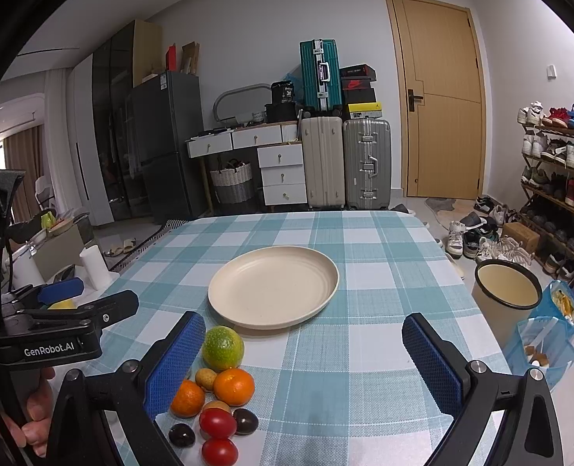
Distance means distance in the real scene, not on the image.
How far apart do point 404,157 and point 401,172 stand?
19.8 centimetres

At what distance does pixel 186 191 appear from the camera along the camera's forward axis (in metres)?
2.53

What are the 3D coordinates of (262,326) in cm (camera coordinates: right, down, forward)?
(-3.5, 12.9, 31.6)

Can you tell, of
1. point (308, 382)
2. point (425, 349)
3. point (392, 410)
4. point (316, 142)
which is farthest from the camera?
point (316, 142)

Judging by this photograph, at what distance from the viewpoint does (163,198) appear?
2.62m

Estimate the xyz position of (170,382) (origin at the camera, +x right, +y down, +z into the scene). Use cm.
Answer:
(-4.7, 5.7, 7.2)

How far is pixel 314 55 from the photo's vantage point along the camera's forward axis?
161.3 centimetres

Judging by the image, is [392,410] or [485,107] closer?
[392,410]

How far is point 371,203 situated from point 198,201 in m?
1.94

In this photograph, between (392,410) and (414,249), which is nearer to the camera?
(392,410)

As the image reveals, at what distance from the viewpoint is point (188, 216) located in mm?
2640

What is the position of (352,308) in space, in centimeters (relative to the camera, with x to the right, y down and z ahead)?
(10.3, 12.0, 35.8)

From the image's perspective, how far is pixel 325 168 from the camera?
6.412 ft

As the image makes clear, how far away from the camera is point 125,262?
1828mm

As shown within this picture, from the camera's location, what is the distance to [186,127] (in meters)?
2.45

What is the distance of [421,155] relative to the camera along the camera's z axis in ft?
8.34

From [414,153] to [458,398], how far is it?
3.10 meters

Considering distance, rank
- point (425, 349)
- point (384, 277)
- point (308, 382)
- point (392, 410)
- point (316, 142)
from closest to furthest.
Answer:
point (425, 349) < point (392, 410) < point (308, 382) < point (384, 277) < point (316, 142)

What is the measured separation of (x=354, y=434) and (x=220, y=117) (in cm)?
312.9

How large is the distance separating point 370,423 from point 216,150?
239.3cm

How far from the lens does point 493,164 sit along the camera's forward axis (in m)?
2.23

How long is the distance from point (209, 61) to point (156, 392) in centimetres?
342.8

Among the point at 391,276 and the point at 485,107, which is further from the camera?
the point at 485,107
